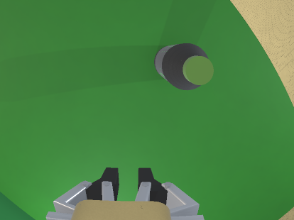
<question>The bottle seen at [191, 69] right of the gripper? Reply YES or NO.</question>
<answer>YES</answer>
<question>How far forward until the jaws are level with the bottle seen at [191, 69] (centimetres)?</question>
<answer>7.2 centimetres or so.</answer>
